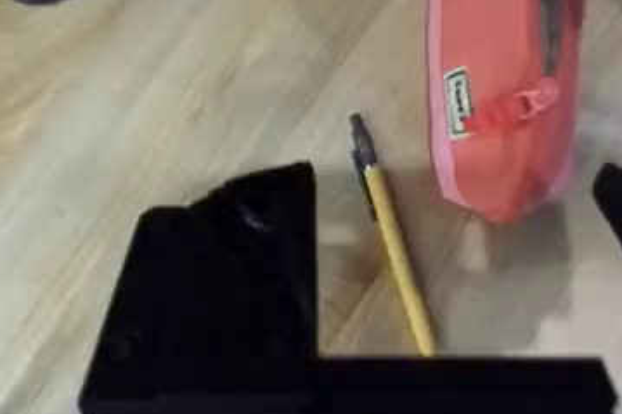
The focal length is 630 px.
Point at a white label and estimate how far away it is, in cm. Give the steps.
Pixel: (460, 99)
Edge pixels: (455, 70), (462, 135)
Apparent size = √((462 − 455)² + (135 − 70)²) = 65 px
True size ≈ 3.5 cm
Distance from the camera = focal length × true size ÷ apparent size = 630 × 3.5 ÷ 65 = 33.9 cm
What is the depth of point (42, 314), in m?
0.37
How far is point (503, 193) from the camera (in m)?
0.32
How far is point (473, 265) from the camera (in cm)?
36.8
